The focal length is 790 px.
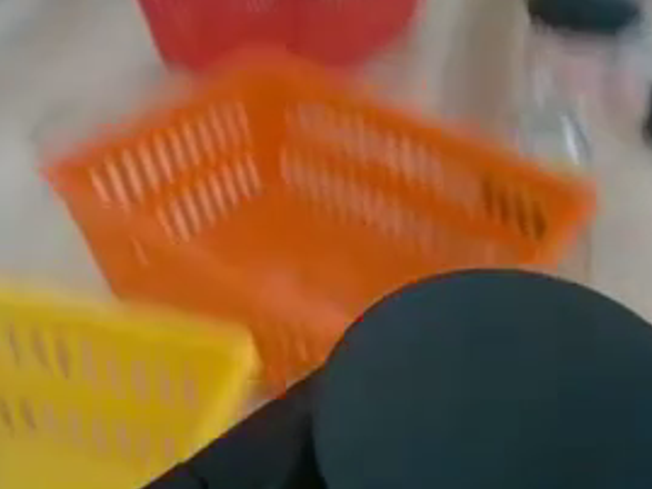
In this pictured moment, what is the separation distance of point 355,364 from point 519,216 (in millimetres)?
203

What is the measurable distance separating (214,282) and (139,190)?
0.082 m

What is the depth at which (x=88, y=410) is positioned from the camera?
0.228m

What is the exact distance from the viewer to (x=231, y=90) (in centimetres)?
32.1

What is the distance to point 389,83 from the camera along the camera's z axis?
0.437 metres

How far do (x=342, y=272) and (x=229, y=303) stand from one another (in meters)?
0.087

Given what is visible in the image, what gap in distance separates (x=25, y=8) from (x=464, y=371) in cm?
47.0

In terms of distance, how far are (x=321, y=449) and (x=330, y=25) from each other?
0.333m

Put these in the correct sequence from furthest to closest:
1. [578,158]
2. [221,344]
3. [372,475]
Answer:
[578,158] > [221,344] > [372,475]

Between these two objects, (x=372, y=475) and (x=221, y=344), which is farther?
(x=221, y=344)

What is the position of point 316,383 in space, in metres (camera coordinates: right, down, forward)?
(-0.001, 0.017, 0.095)

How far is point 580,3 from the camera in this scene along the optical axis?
0.938 feet

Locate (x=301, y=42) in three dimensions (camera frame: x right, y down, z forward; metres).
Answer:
(-0.010, -0.094, 0.374)

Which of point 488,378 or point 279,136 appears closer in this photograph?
point 488,378

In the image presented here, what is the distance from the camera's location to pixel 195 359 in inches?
8.10

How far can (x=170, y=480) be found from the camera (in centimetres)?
7.3

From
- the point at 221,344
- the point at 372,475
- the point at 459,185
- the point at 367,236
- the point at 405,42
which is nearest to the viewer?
the point at 372,475

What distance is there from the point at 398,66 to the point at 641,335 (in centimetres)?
38.2

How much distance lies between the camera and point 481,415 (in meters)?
0.081

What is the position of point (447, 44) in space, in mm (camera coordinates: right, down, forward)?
(75, -123, 479)

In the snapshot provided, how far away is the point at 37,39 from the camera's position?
0.460 metres

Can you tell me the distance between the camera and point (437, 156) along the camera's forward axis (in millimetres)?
289

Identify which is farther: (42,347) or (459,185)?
(459,185)
